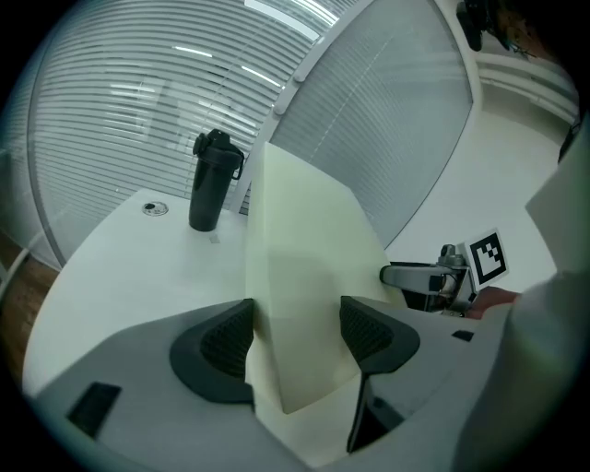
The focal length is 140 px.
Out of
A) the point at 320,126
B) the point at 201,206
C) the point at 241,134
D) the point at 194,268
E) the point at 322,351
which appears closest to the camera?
the point at 322,351

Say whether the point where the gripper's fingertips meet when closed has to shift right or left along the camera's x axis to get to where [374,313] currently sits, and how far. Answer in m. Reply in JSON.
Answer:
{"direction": "right", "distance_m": 0.031}

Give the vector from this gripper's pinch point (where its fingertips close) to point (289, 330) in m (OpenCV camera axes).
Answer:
(-0.011, 0.001, -0.042)

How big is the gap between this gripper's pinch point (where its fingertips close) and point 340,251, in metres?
0.050

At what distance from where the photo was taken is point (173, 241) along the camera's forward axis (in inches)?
9.06

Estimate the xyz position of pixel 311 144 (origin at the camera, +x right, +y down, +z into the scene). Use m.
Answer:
(0.049, -0.292, 0.410)

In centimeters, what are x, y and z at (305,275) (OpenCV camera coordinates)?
(0.7, 2.9, 9.3)

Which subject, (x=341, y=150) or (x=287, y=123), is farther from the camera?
(x=341, y=150)

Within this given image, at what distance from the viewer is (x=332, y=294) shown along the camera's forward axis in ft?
0.316

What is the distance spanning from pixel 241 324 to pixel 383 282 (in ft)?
0.477

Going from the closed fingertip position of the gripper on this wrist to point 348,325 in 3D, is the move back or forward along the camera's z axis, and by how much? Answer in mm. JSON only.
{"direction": "back", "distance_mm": 33}

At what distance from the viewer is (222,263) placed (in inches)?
10.18

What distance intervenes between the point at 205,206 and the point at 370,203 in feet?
2.321

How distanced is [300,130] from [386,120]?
0.387m

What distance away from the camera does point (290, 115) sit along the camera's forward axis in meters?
0.338

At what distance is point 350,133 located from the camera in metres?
0.419

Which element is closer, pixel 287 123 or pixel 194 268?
pixel 194 268

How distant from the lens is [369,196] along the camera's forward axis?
2.079ft

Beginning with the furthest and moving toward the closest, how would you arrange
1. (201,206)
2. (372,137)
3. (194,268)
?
(372,137) → (201,206) → (194,268)

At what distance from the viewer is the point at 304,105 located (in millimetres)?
328

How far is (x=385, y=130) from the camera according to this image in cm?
44.2

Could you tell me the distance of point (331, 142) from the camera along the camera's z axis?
1.390ft

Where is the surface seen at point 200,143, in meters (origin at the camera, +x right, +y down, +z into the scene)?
(-0.166, -0.157, 0.189)

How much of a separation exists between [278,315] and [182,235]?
11.93 inches

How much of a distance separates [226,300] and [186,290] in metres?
0.066

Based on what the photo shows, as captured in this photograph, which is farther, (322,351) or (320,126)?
(320,126)

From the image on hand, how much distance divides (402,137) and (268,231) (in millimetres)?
785
